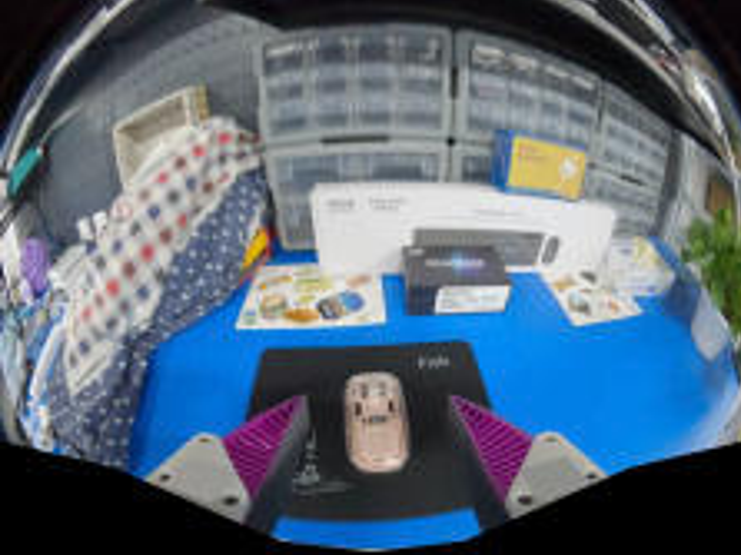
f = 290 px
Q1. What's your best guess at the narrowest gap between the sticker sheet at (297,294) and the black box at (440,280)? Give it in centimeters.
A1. approximately 2.7 cm

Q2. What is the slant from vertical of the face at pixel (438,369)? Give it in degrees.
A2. approximately 89°

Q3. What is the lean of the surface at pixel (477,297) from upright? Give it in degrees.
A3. approximately 1°

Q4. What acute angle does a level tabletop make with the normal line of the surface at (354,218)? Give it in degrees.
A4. approximately 2°

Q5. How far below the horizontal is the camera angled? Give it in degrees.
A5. approximately 37°

